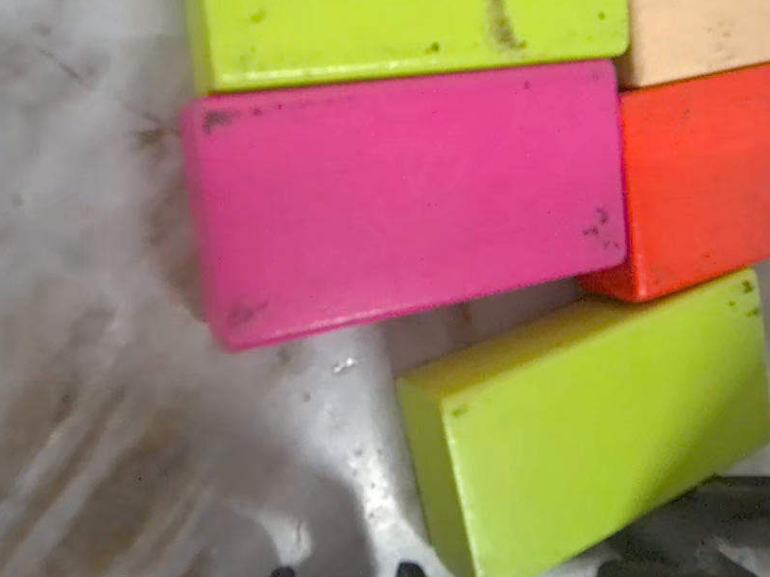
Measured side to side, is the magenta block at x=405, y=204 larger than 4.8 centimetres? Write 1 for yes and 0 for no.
0
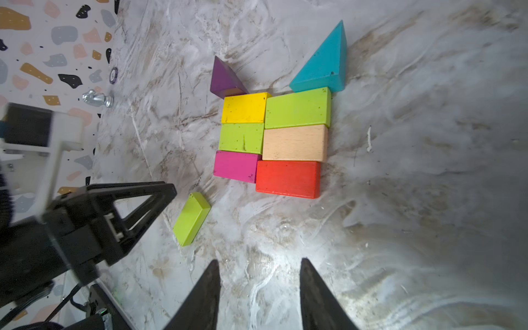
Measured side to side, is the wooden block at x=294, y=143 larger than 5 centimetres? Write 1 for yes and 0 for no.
0
